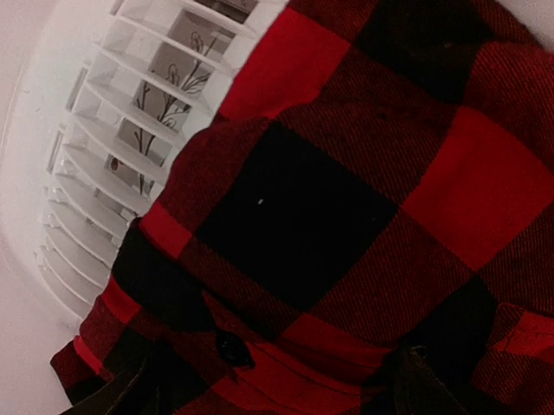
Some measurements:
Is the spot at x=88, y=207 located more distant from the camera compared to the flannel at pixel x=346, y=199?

yes

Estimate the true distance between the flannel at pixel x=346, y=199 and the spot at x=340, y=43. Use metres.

0.043 metres

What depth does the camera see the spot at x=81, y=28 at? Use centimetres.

9.7 centimetres

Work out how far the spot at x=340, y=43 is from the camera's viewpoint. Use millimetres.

72 millimetres

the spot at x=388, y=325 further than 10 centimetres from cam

no

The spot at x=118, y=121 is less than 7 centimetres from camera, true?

no

